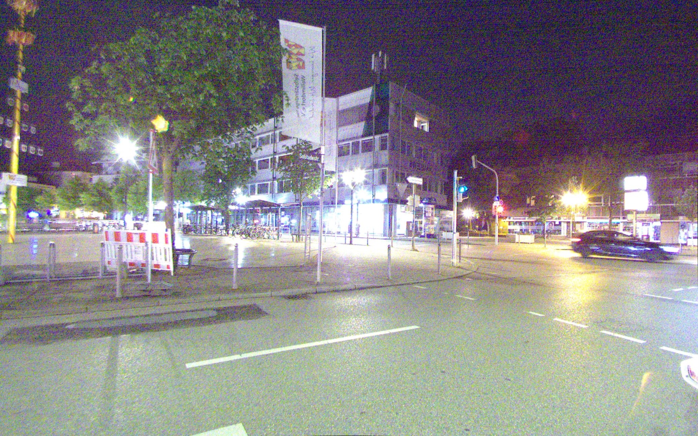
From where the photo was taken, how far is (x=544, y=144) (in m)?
65.3

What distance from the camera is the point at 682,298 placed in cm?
740

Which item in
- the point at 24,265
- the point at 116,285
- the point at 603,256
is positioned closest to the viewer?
the point at 116,285

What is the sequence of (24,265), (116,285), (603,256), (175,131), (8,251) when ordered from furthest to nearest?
(603,256) > (8,251) > (24,265) > (175,131) > (116,285)

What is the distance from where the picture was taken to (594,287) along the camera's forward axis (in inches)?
337

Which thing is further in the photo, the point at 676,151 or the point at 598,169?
the point at 676,151

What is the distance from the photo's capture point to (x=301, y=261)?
11841mm

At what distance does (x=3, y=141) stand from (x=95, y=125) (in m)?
15.0

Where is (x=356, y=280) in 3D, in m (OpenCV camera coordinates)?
(0.12, 1.39, 8.71)

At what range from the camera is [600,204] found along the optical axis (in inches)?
1824

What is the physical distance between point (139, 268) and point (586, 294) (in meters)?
10.3

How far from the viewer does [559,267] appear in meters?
13.0

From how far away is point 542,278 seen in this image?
10190 mm

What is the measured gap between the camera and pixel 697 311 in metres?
6.32

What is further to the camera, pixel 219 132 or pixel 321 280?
pixel 219 132

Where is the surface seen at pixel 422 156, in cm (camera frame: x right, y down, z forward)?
(891, -769, 4484)

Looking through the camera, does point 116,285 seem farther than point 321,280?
No

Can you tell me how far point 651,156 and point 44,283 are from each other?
48.1 m

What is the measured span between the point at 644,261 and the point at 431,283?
42.6 ft

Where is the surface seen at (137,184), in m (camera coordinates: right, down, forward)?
(-31.79, -5.24, 53.16)

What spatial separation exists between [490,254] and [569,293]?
1041cm

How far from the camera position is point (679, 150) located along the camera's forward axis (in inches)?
1628

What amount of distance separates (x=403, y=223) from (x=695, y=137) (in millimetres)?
38802
